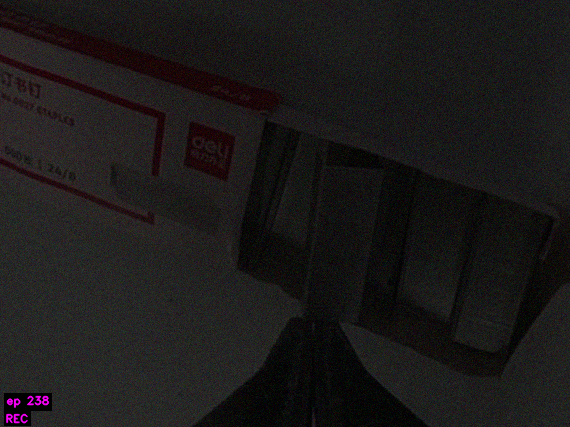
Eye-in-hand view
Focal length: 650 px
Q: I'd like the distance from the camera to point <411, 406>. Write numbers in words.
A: Fifteen centimetres.
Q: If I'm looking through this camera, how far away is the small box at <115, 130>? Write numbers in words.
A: Thirteen centimetres.
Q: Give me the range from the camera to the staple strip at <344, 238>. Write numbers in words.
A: Twelve centimetres.
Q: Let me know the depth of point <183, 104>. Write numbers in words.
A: Twelve centimetres.
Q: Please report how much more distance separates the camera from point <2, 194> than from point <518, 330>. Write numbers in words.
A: Four centimetres.
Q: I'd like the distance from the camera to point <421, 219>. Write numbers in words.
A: Twelve centimetres.
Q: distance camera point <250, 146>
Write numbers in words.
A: Twelve centimetres.
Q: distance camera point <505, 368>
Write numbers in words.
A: Fourteen centimetres.
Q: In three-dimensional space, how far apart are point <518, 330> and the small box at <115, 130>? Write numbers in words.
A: Nine centimetres.
